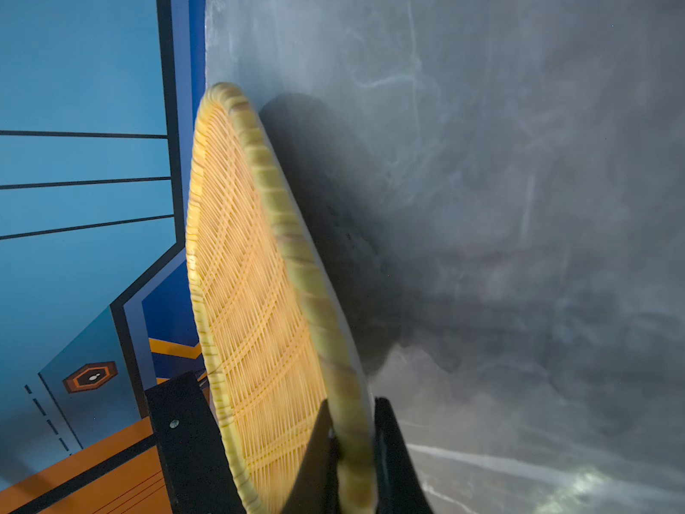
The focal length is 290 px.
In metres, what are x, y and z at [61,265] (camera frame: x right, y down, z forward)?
(-0.239, 0.007, 0.261)

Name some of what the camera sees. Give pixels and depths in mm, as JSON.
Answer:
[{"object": "underside", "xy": [250, 289], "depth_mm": 167}]

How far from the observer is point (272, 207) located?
0.096 meters

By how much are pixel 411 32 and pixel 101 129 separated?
24.2cm

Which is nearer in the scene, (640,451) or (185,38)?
(640,451)

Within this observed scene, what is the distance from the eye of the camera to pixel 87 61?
0.197m

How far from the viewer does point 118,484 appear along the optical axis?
1.661 feet

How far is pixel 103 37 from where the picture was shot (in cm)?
19.4

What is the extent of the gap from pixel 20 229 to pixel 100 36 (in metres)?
0.145

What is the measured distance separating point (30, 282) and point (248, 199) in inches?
9.40

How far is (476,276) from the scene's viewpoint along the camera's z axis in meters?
0.085

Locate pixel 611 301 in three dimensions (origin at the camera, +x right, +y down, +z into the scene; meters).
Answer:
(0.061, 0.009, 0.062)

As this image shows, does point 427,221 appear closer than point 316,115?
Yes

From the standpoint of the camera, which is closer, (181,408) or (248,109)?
(248,109)

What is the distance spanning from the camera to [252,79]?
0.513ft

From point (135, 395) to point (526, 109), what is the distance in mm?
513

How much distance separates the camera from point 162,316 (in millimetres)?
356

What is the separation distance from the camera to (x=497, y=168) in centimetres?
7.4
